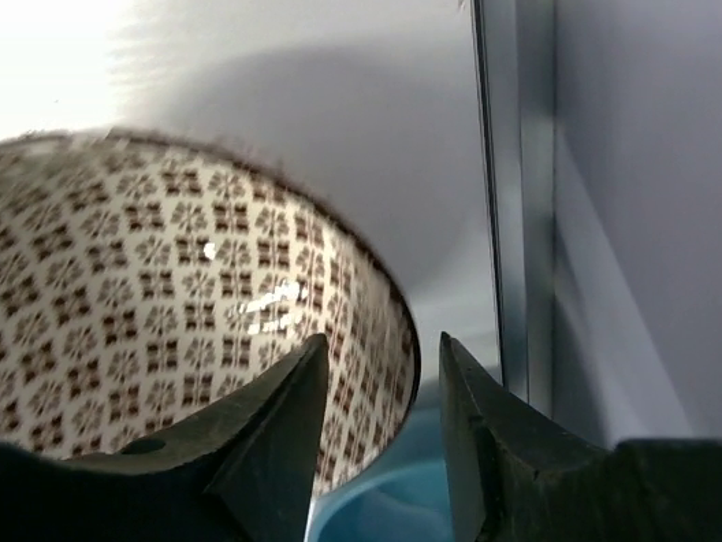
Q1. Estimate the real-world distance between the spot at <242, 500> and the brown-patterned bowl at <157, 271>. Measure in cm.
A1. 10.9 centimetres or so.

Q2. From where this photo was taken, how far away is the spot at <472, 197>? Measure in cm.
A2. 16.8 centimetres from the camera.

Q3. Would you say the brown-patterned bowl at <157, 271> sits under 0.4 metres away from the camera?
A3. yes

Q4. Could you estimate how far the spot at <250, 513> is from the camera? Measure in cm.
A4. Maybe 7.7 centimetres.

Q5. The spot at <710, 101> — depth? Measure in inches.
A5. The camera is 3.6 inches from the spot at <710, 101>.

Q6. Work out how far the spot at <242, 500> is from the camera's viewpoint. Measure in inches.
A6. Estimated at 2.9 inches.

